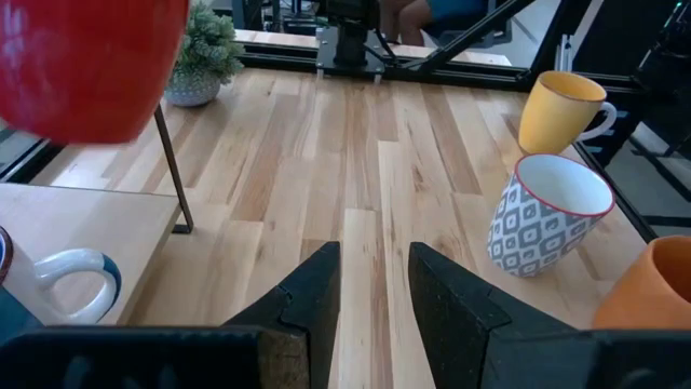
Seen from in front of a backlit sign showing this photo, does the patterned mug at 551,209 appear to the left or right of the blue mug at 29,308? right
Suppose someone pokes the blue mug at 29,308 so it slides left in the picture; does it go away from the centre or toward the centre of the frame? away from the centre
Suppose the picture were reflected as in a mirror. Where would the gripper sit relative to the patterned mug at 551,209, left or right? right
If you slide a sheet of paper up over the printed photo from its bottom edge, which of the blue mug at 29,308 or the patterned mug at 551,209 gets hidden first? the blue mug
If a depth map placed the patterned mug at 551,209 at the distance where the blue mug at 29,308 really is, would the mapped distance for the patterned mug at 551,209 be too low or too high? too low
